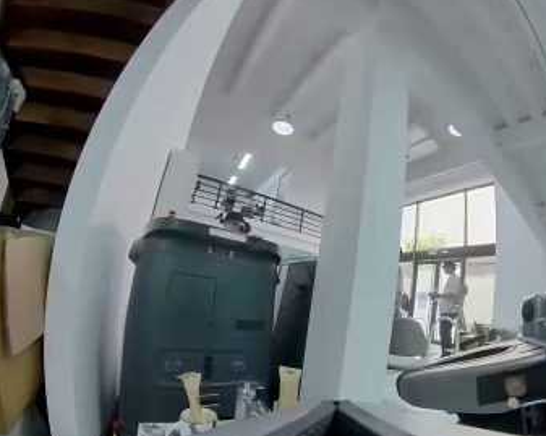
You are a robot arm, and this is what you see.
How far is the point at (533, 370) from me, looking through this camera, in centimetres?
That's 7.1 cm.
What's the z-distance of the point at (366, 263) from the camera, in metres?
Estimated at 0.717 m.
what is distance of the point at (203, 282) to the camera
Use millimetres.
About 822 mm.
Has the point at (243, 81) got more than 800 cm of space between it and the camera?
No
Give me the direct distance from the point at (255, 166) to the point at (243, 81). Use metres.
I get 1.961 m.
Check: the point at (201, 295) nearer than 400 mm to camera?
No
